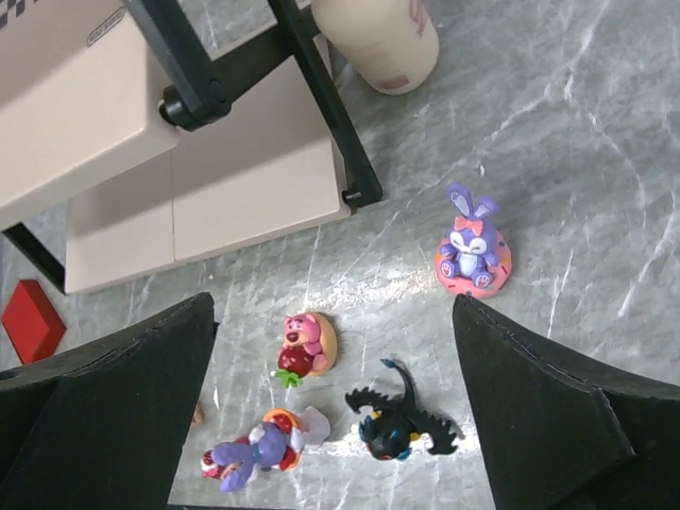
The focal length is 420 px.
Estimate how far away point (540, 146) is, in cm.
34.3
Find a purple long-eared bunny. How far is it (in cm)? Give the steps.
Position in the image: (469, 252)
Endpoints: (450, 233), (496, 238)
Span in pixels = sqrt((496 - 450)^2 + (238 - 233)^2) = 46 px
True span: about 3.5 cm
Distance from the camera = focal length * true span / span in pixels = 420 * 3.5 / 46 = 32.0 cm
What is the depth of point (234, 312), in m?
0.478
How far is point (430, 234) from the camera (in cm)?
37.9
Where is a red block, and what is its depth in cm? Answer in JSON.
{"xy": [34, 326], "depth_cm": 63.0}
